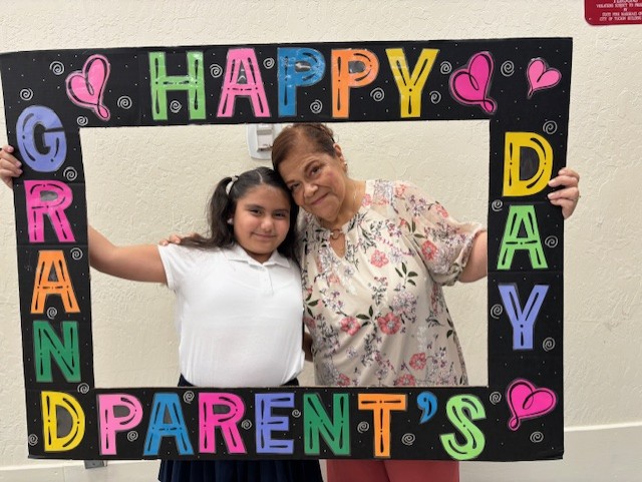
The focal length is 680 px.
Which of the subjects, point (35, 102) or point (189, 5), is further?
point (189, 5)

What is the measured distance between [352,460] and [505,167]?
0.59 meters

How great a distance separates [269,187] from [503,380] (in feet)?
1.62

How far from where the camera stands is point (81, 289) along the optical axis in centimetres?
112

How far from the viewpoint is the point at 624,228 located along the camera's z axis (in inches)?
54.9

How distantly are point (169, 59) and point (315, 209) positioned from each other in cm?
33

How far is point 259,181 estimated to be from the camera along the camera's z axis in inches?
43.3

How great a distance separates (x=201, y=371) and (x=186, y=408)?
67mm

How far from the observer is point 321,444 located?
1131 millimetres

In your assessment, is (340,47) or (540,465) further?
(540,465)

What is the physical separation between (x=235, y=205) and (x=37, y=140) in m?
0.33

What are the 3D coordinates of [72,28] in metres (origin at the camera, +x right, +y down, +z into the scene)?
(-0.49, -0.42, 1.35)

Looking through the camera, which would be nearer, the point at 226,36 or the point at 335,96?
the point at 335,96

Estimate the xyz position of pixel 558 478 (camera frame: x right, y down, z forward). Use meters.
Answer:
(0.51, 0.51, 1.45)

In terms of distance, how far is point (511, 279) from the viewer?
1090 mm

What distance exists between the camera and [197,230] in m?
1.15

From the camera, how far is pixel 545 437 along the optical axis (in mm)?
1116

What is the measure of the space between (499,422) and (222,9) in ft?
3.06

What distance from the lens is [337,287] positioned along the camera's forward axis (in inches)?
43.3

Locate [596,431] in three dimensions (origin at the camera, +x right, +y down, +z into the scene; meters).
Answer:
(0.58, 0.40, 1.43)

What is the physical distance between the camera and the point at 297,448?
1.13 m
